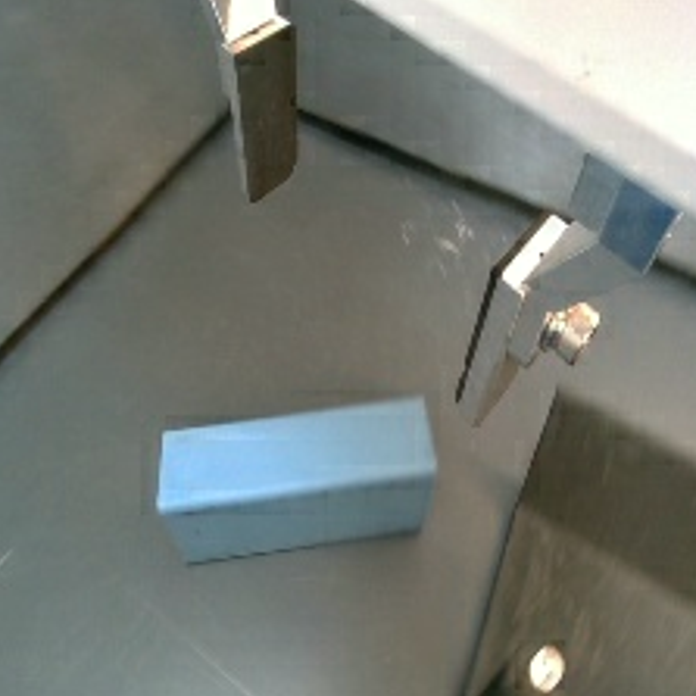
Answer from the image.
(1) quick check: the spot at pixel (104, 179) or the spot at pixel (585, 245) closer to cam?
Solution: spot at pixel (585, 245)
(2) What's the depth to the spot at pixel (63, 82), in m? Just the number.
Solution: 0.273
(3) I want to know how far the spot at pixel (316, 85) is from the camera. In m, please. Just the number.
Solution: 0.345
(4) Find the distance between the spot at pixel (404, 547) and the camera. In m, please. Just the number.
Solution: 0.203
